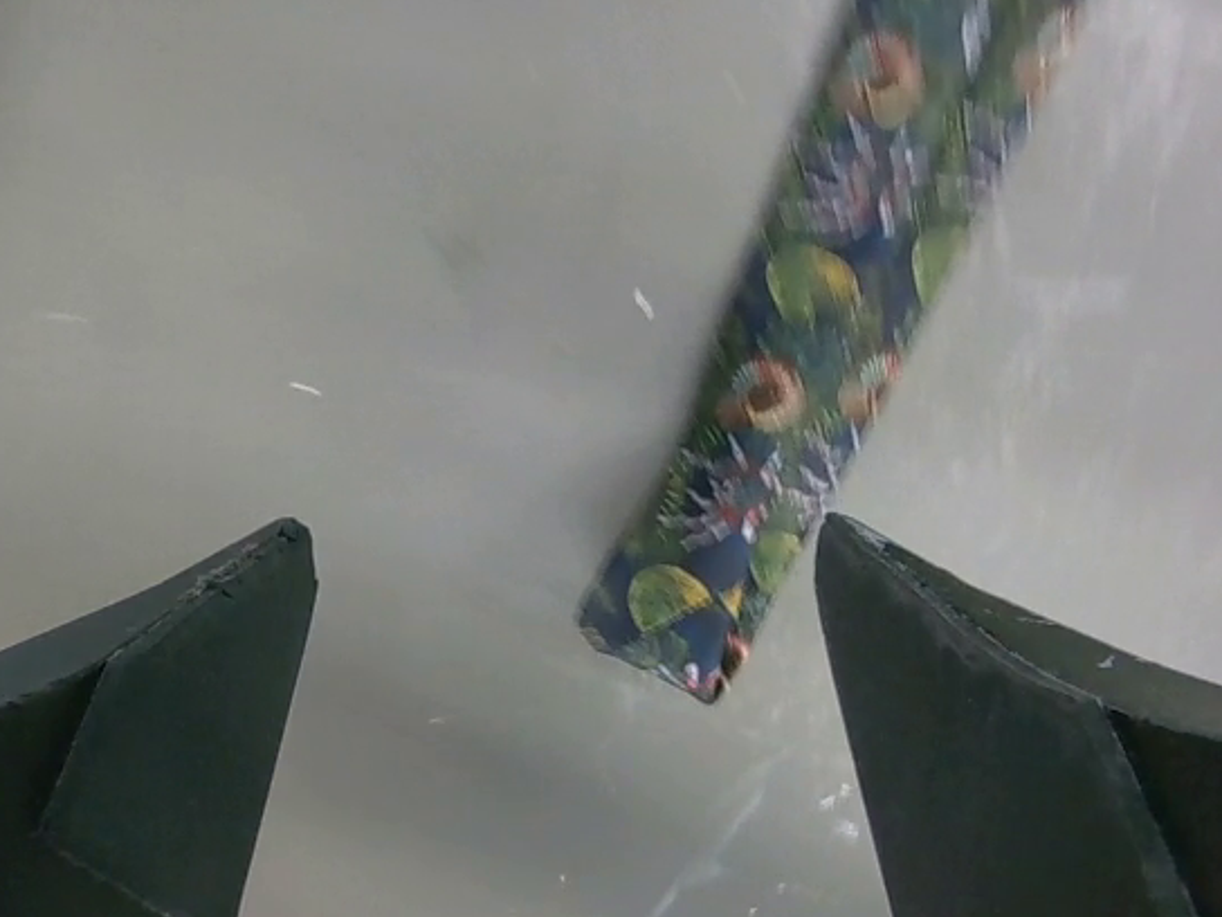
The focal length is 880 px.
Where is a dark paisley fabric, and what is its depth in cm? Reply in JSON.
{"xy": [955, 39], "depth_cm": 22.2}
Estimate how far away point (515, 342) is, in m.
0.255
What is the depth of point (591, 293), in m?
0.249
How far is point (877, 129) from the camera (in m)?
0.229
